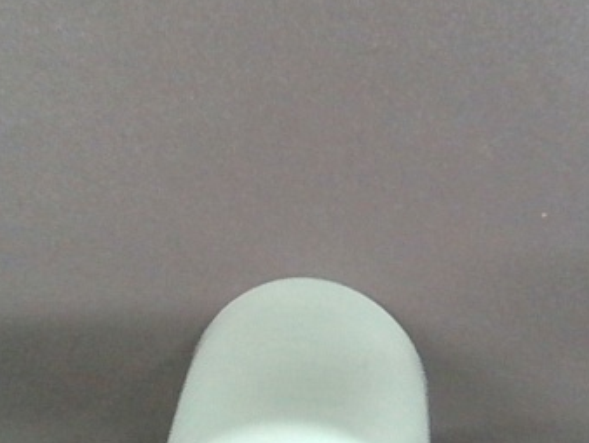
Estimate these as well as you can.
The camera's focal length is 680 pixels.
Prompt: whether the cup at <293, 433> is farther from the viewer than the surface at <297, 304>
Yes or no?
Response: No

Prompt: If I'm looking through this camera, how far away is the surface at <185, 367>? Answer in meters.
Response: 0.209 meters

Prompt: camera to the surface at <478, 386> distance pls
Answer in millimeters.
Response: 206 millimeters

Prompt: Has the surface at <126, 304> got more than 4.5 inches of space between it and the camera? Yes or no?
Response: Yes

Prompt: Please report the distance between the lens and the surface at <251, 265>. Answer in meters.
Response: 0.204 meters

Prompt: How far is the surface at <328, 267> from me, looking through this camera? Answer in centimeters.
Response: 20.3 centimeters

